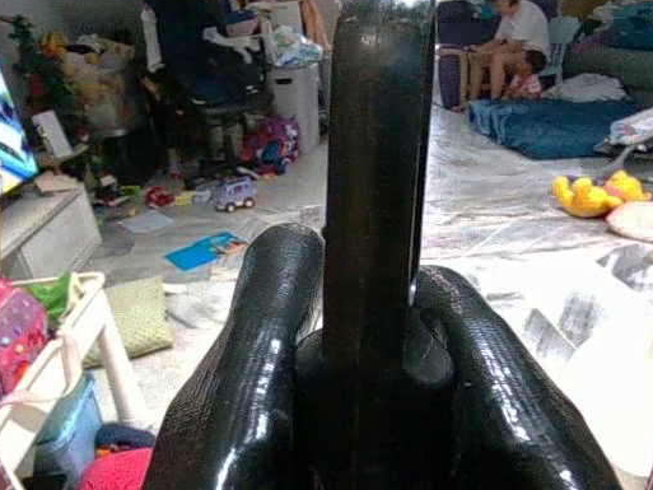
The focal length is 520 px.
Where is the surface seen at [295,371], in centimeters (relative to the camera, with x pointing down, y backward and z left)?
(1.6, -6.4, 0.4)

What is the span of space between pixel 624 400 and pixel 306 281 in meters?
1.16

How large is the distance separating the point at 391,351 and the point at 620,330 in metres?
1.19

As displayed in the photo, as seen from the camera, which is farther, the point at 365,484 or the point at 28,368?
the point at 28,368

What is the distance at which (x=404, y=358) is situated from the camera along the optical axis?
6.2 centimetres

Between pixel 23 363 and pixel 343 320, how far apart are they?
0.88m

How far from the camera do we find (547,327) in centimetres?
137.3

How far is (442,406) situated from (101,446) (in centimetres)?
121.3

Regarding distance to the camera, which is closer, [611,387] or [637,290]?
[611,387]

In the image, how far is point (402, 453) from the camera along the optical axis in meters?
0.06

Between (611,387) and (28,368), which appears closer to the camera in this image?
(28,368)

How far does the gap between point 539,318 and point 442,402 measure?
1.47 m

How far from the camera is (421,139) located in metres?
0.06

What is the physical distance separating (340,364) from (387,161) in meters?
0.03

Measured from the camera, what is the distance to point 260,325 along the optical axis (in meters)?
0.07

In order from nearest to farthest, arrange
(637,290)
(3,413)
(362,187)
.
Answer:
(362,187), (3,413), (637,290)

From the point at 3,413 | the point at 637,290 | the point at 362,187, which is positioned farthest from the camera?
the point at 637,290

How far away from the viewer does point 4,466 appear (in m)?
0.64

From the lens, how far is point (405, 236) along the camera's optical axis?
61 mm

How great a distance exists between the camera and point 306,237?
0.301ft

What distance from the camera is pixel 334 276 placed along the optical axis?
6.2 cm

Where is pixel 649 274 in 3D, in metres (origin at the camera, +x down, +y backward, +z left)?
(0.089, -1.566, -0.971)

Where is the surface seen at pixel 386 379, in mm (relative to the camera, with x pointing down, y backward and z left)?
(16, -61, -7)
